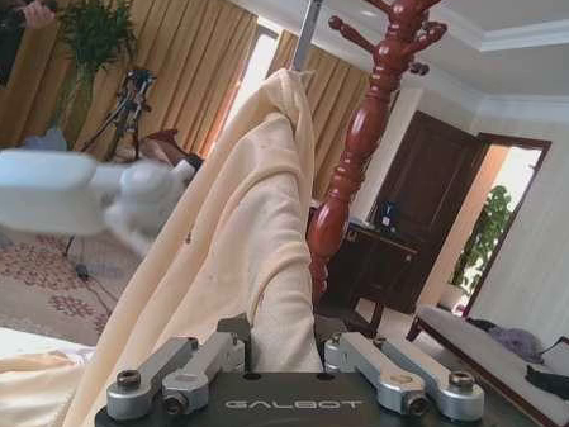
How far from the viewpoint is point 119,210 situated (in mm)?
586

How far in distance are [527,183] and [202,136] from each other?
311.1 cm

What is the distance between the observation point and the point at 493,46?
158.19 inches

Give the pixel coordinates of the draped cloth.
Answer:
(260, 213)

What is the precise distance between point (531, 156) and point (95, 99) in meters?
4.084

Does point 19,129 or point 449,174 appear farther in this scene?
point 449,174

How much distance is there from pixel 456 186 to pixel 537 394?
2.725m

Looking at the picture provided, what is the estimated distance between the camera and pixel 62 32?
423.9cm

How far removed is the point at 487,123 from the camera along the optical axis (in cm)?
532.7

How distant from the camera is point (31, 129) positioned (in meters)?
4.343

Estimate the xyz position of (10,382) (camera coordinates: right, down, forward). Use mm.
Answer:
(-370, 229, 643)

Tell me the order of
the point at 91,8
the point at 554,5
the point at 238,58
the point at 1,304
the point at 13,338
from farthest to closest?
the point at 238,58 > the point at 91,8 > the point at 554,5 > the point at 1,304 > the point at 13,338

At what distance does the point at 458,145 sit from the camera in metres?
5.245

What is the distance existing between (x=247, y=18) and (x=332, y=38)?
872 millimetres

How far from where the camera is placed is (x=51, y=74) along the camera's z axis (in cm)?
430.3

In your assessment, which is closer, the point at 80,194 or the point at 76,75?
the point at 80,194

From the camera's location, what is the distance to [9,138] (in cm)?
426.7

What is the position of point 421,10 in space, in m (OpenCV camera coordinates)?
(0.287, -0.427, 1.060)
